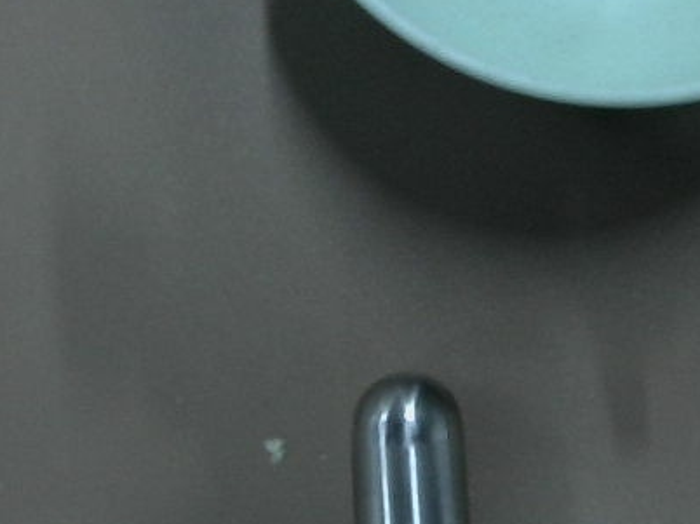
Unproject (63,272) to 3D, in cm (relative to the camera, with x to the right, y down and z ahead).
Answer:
(-6.8, 0.2, 19.9)

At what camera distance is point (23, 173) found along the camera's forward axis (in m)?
0.199

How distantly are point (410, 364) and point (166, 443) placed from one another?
6.0 centimetres

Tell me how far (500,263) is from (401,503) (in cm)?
5.8

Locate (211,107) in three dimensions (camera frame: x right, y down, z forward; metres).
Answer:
(-0.033, -0.037, 0.194)

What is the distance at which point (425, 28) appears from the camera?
0.138 m

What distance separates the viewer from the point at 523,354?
190 millimetres

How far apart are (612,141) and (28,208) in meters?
0.140

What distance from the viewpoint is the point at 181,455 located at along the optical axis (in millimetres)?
198

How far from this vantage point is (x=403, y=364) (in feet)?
0.632

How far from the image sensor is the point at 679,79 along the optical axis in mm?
134

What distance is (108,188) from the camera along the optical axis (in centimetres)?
19.7

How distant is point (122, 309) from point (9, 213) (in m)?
0.036

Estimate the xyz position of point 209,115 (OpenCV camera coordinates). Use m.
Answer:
(-0.034, -0.035, 0.194)

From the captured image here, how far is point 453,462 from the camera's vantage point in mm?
179

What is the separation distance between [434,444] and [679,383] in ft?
0.201

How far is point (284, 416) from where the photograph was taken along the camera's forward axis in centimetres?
19.5

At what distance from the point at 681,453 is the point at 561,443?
28mm
